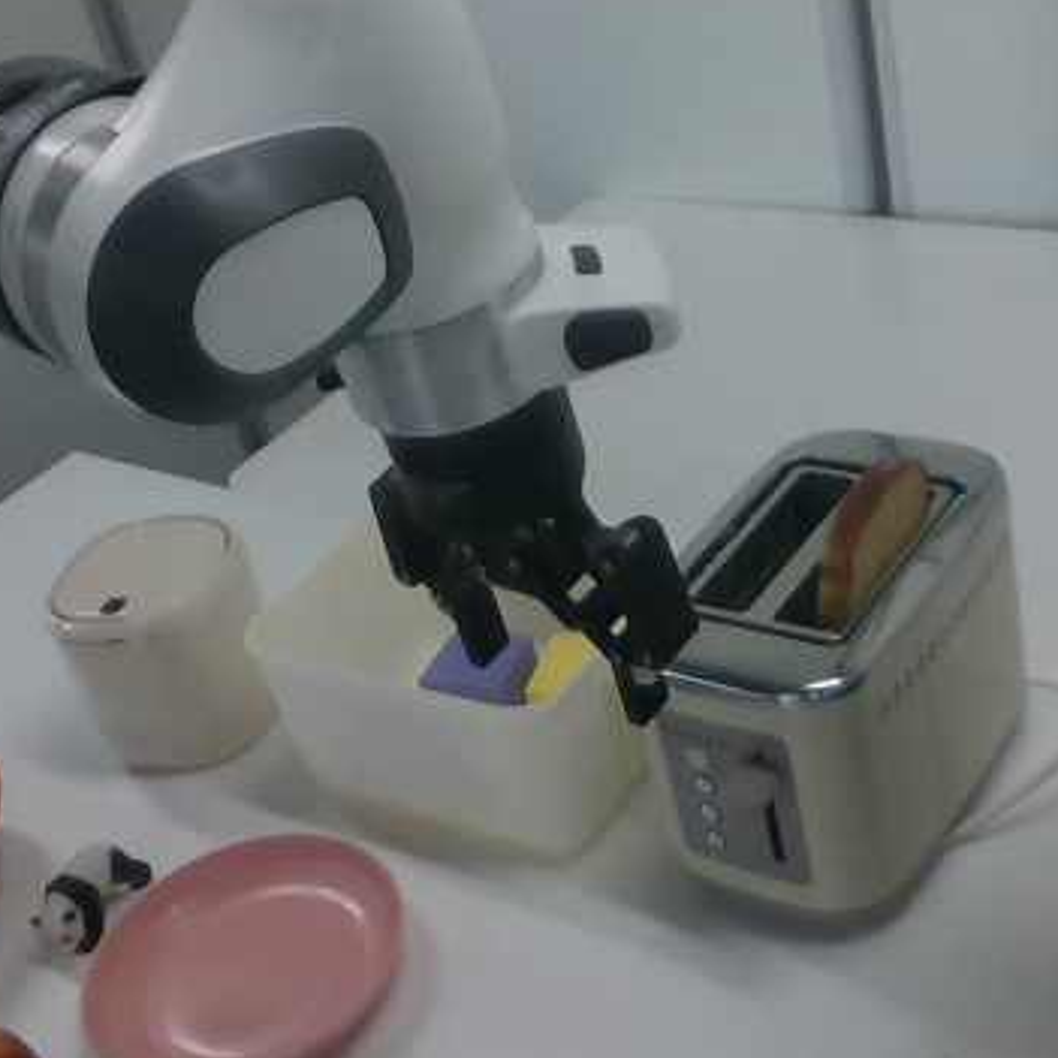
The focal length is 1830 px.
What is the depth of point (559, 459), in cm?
70.7
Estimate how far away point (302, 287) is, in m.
0.58
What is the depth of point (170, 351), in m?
0.57
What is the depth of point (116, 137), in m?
0.58
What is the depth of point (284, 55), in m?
0.58
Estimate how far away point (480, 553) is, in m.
0.76
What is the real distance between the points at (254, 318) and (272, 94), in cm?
7.1
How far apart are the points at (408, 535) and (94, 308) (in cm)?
25.4
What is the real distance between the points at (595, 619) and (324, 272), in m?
0.22
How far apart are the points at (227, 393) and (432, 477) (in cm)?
12.8
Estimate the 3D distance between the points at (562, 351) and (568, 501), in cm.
7.4
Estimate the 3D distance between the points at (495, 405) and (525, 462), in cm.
3.4
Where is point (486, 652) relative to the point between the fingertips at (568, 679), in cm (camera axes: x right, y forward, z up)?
-3.7, 2.2, 1.1
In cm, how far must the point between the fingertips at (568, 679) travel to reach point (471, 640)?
4.8
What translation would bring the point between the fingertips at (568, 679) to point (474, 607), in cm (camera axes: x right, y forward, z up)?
-4.2, 0.8, 3.2
